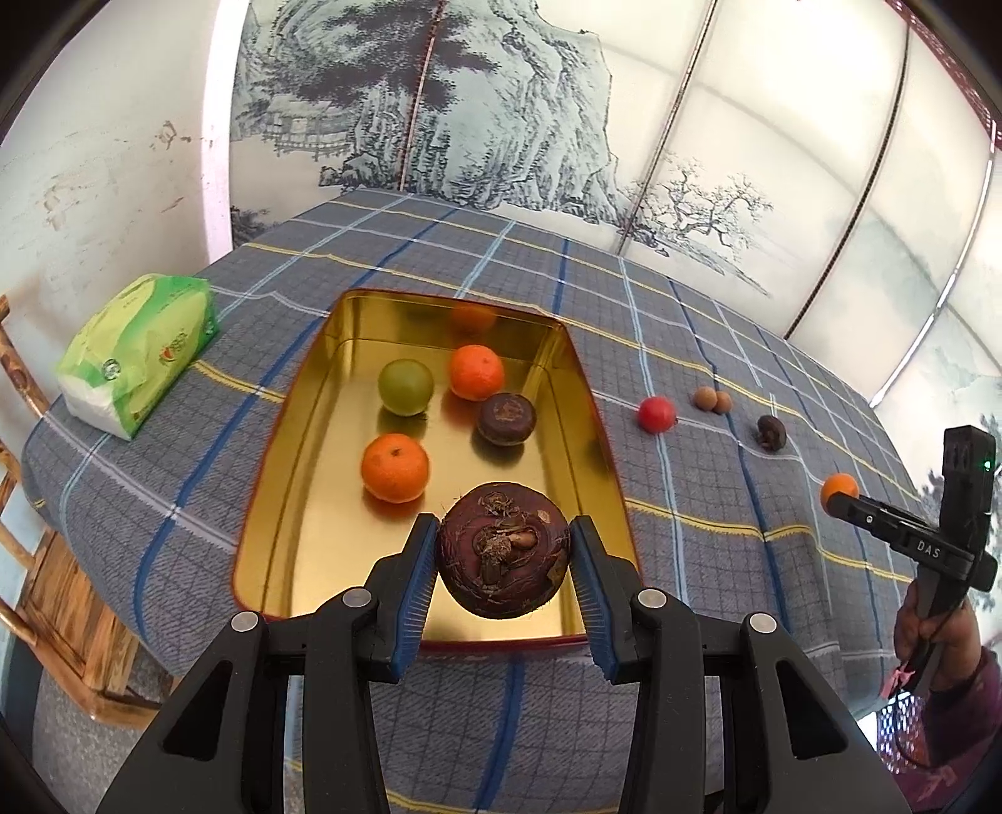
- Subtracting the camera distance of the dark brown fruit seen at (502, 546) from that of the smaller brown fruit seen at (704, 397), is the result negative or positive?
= positive
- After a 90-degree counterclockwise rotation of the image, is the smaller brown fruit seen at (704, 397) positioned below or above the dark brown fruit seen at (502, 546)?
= above
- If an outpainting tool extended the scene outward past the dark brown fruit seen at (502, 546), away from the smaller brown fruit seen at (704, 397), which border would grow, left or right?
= left
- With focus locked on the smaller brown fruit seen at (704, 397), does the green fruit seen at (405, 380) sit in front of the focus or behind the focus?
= in front of the focus
